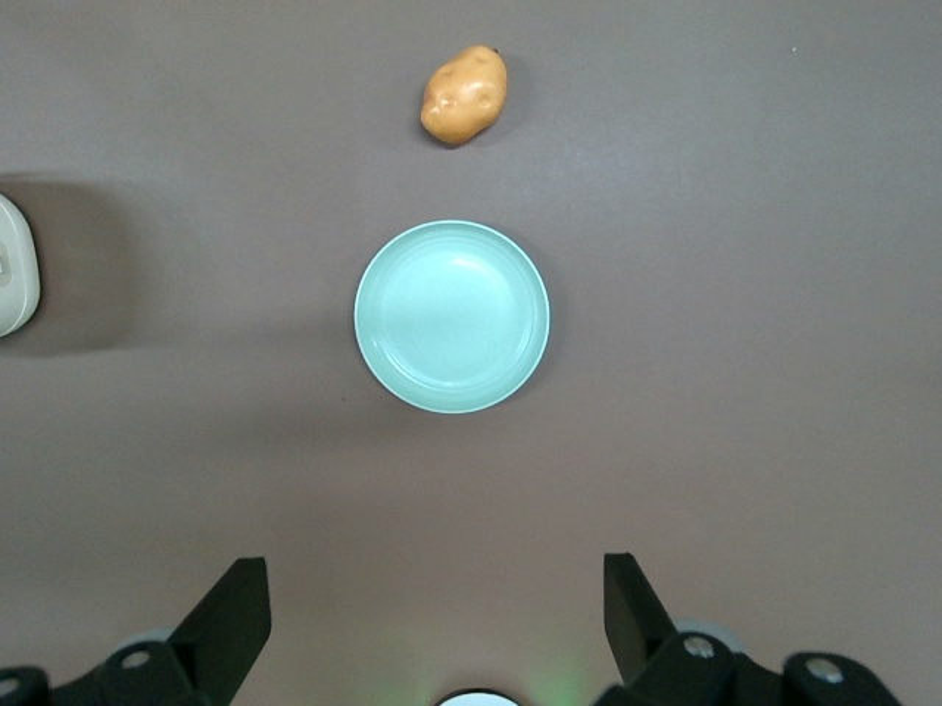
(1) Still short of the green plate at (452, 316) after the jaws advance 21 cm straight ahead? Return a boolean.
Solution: true
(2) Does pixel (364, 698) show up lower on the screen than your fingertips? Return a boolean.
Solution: true
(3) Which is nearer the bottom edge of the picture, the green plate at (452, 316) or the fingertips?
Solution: the fingertips
